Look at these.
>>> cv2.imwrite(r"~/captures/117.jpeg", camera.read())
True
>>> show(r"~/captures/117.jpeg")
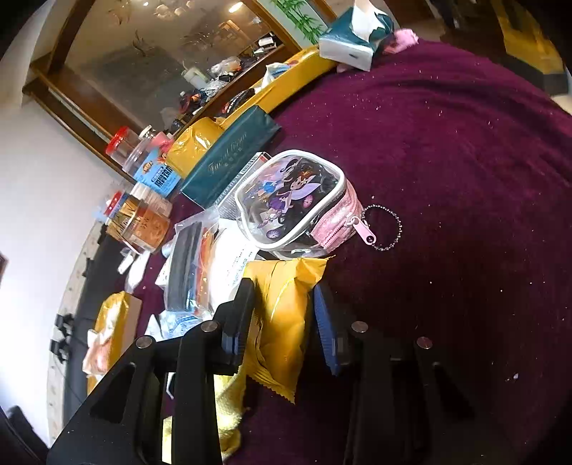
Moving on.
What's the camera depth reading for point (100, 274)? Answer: 98.6 cm.
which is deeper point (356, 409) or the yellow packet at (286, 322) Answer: The yellow packet at (286, 322).
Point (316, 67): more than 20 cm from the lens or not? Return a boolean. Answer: True
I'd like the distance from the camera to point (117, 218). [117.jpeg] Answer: 29.1 cm.
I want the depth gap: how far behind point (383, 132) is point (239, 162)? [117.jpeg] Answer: 9.7 cm.
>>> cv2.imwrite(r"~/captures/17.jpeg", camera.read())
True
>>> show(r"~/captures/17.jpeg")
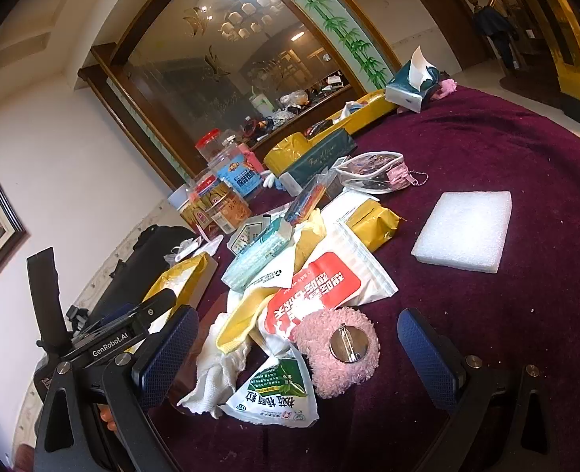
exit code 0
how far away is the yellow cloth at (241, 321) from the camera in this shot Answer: 17.3 cm.
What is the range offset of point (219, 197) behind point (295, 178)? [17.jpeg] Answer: 10.3 cm.
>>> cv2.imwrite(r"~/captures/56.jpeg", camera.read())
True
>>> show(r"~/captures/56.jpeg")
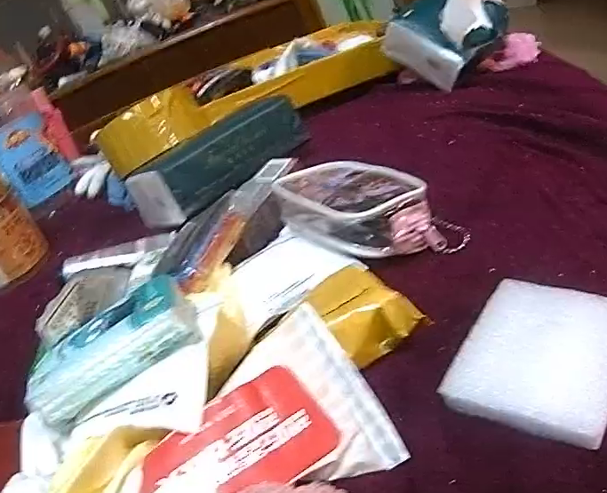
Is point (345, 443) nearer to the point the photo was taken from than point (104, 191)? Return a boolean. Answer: True
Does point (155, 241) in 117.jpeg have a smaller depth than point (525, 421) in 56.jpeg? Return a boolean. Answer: False
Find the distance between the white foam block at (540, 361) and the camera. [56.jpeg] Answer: 20.0 cm.
